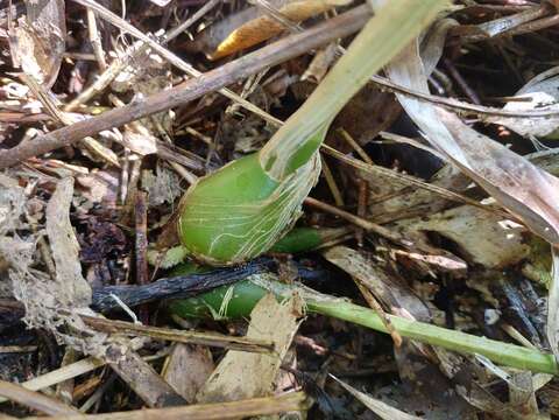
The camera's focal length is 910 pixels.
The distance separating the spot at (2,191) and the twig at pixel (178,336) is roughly 3.1 inches.
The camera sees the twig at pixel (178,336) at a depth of 12.2 inches.
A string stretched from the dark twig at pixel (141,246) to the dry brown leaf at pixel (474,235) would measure 4.9 inches.
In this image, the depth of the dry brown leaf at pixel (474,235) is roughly 13.3 inches.
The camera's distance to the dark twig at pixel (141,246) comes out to 13.2 inches.
